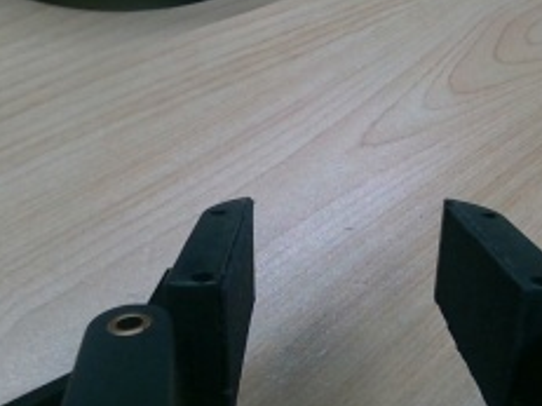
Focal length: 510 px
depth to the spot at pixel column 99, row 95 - 17.1 cm.
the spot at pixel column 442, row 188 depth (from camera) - 15.5 cm.
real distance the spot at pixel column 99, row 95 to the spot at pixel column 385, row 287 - 11.0 cm.
